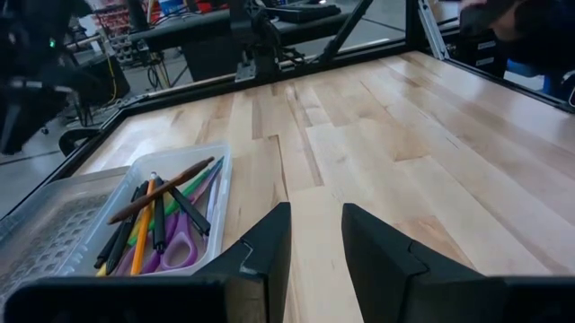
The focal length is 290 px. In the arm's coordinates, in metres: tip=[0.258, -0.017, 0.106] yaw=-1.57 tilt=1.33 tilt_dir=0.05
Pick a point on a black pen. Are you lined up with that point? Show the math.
Black pen: at (158, 203)
Where the gripper would land if lowered vertically: below the image
Gap right in the image ≈ -0.187 m
Gap up in the image ≈ 0.169 m
Image right, in the arm's axes = (cos(yaw), sin(yaw)) = (cos(-1.57), sin(-1.57)) = (0.001, -1.000)
Image up, in the arm's axes = (-sin(yaw), cos(yaw)) = (1.000, 0.001)
Move = gap right · image right + gap up · image up = -0.187 · (0.001, -1.000) + 0.169 · (1.000, 0.001) = (0.169, 0.187) m
Goal = tip + move = (0.258, -0.017) + (0.169, 0.187) = (0.427, 0.170) m
Distance to move = √(0.169² + 0.187²) = 0.252 m
Lined up (within 0.02 m)? 0.252 ≥ 0.02, so no
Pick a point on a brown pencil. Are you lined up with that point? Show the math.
Brown pencil: at (186, 175)
Where the gripper would land if lowered vertically: below the image
Gap right in the image ≈ -0.172 m
Gap up in the image ≈ 0.225 m
Image right, in the arm's axes = (cos(yaw), sin(yaw)) = (cos(-1.57), sin(-1.57)) = (0.001, -1.000)
Image up, in the arm's axes = (-sin(yaw), cos(yaw)) = (1.000, 0.001)
Move = gap right · image right + gap up · image up = -0.172 · (0.001, -1.000) + 0.225 · (1.000, 0.001) = (0.225, 0.172) m
Goal = tip + move = (0.258, -0.017) + (0.225, 0.172) = (0.483, 0.155) m
Distance to move = √(0.225² + 0.172²) = 0.283 m
Lined up (within 0.02 m)? 0.283 ≥ 0.02, so no
